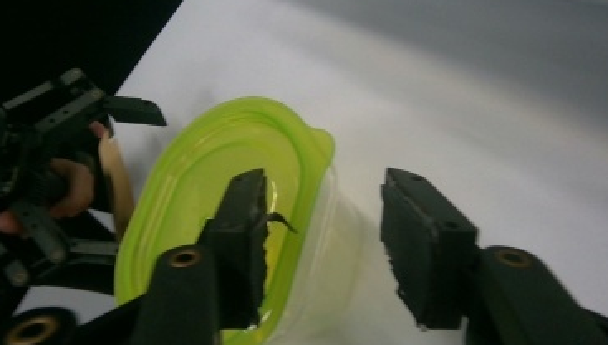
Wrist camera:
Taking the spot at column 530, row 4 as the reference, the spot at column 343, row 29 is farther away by 6.9 cm.
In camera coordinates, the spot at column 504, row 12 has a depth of 16.1 cm.
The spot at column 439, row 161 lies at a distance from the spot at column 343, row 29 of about 11.5 cm.
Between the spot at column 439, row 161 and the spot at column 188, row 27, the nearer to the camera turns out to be the spot at column 439, row 161.
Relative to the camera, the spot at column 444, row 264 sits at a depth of 7.0 cm.
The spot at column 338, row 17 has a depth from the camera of 23.1 cm.
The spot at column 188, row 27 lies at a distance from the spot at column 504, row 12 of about 31.3 cm.
